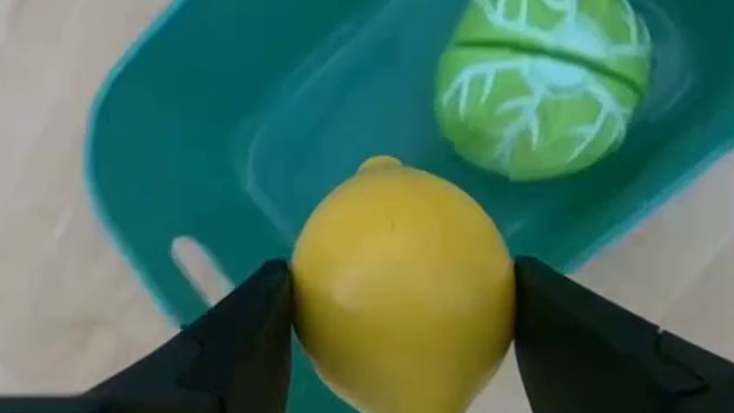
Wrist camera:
Depth comparison between the yellow lemon located at (x=403, y=297) and the point at (x=52, y=221): which is farther?
Answer:
The point at (x=52, y=221).
How much extra depth does the point at (x=297, y=31) have over the point at (x=607, y=365)?
Answer:
Approx. 9.0 cm.
How far back from the lens is the point at (x=561, y=141)?
Answer:
Approx. 12.0 cm.
Check if the point at (x=55, y=276) is closer to camera than the point at (x=470, y=326). Write 1 for yes and 0 for no.
Answer:
0
Is the point at (x=6, y=144) less than 39 cm from the camera? Write 1 for yes and 0 for no.
Answer:
1
How far is the yellow lemon located at (x=403, y=297) located from the point at (x=6, y=144)?
Answer:
Approx. 18.5 cm.
Please estimate how far the point at (x=470, y=326) lies from the point at (x=561, y=141).
Answer:
Approx. 5.0 cm.
